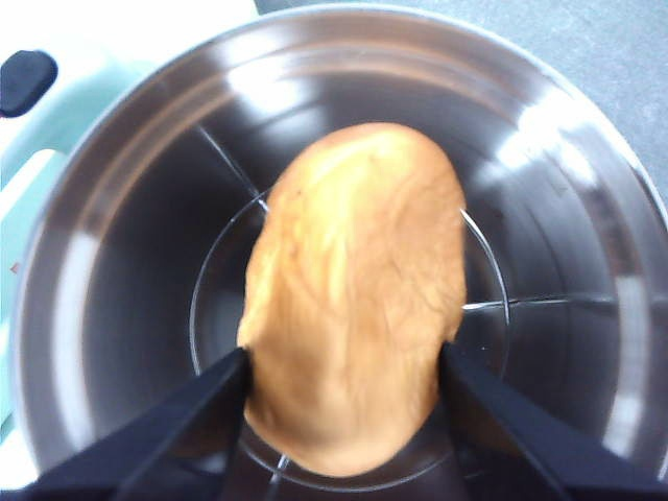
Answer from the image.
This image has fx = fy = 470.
the potato est. width (cm)	5.3
longest side of the potato (cm)	8.3
